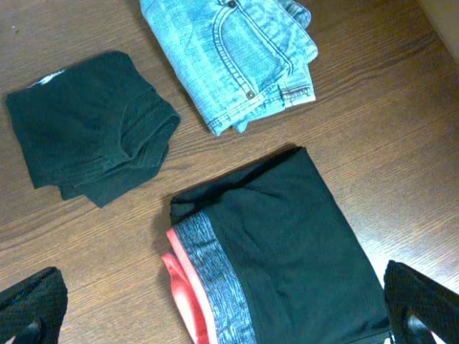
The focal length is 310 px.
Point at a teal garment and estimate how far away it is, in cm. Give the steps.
Pixel: (95, 122)
Edge pixels: (26, 161), (166, 103)
Apparent size = sqrt((166 - 26)^2 + (161 - 103)^2) = 152 px
Physical size: about 16.4 cm
Distance = focal length * physical size / apparent size = 310 * 16.4 / 152 = 33.4 cm
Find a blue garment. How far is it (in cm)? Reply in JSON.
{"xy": [239, 48], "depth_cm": 35.0}
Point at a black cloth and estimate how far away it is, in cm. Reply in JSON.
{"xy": [284, 233], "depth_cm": 33.7}
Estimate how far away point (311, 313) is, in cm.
31.7
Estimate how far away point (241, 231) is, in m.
0.326
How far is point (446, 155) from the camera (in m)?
0.380
